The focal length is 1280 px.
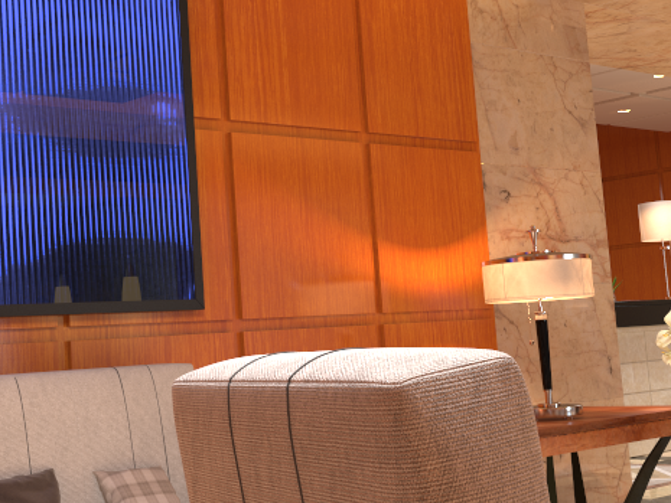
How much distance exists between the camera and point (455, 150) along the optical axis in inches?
239

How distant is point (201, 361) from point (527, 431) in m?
3.97

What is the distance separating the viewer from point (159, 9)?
4845mm

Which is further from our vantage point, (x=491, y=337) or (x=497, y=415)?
(x=491, y=337)

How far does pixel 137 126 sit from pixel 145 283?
587 millimetres

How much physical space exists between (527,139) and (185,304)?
2462 millimetres

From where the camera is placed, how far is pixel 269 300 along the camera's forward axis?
16.9ft

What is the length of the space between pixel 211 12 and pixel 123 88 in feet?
2.02

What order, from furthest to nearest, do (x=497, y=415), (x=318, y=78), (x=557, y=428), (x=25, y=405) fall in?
1. (x=318, y=78)
2. (x=557, y=428)
3. (x=25, y=405)
4. (x=497, y=415)

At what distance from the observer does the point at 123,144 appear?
4.67 metres

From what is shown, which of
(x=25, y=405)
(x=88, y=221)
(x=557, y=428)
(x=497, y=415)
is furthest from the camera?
(x=557, y=428)

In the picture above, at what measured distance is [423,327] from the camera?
19.0 feet

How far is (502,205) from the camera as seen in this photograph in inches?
250

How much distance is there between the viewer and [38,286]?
4360 mm

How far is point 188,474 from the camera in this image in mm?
1385

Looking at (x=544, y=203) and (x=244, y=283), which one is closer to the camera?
(x=244, y=283)

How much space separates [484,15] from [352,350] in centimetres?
551

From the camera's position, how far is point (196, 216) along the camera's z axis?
4.87 meters

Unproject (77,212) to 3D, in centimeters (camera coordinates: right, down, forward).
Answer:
(-92, -14, 450)

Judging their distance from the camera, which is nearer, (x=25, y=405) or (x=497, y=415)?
(x=497, y=415)

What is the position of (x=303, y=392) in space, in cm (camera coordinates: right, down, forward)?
(-3, 12, 109)

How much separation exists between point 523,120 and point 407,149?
0.96m

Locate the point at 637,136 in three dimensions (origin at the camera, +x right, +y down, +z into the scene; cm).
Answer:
(345, -133, 1483)
